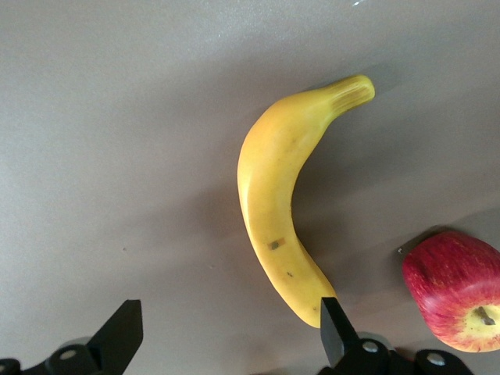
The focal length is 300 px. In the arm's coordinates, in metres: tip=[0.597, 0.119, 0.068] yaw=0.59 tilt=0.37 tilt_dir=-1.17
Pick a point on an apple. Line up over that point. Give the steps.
Apple: at (451, 269)
Going straight down, the gripper lands at: (245, 228)
Offset right in the picture ~ 0.134 m
Offset up in the picture ~ -0.001 m
Picture right, in the arm's axes = (cos(yaw), sin(yaw)) = (cos(0.59), sin(0.59)) = (0.831, 0.556)
Picture up, in the arm's axes = (-sin(yaw), cos(yaw)) = (-0.556, 0.831)
Move = offset right * picture right + offset up * picture up = 0.134 * (0.831, 0.556) + (-0.001) * (-0.556, 0.831) = (0.112, 0.074) m
Goal = tip + move = (0.597, 0.119) + (0.112, 0.074) = (0.709, 0.193) m
Length of the move = sqrt(0.112**2 + 0.074**2) = 0.134 m
Lined up to begin with (within 0.02 m)? 0.134 >= 0.02, so no
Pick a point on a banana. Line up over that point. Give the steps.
Banana: at (283, 137)
Going straight down, the gripper lands at: (245, 228)
Offset right in the picture ~ 0.026 m
Offset up in the picture ~ 0.082 m
Picture right, in the arm's axes = (cos(yaw), sin(yaw)) = (cos(0.59), sin(0.59)) = (0.831, 0.556)
Picture up, in the arm's axes = (-sin(yaw), cos(yaw)) = (-0.556, 0.831)
Move = offset right * picture right + offset up * picture up = 0.026 * (0.831, 0.556) + 0.082 * (-0.556, 0.831) = (-0.024, 0.083) m
Goal = tip + move = (0.597, 0.119) + (-0.024, 0.083) = (0.573, 0.202) m
Length of the move = sqrt((-0.024)**2 + 0.083**2) = 0.086 m
Lined up to begin with (within 0.02 m)? 0.086 >= 0.02, so no
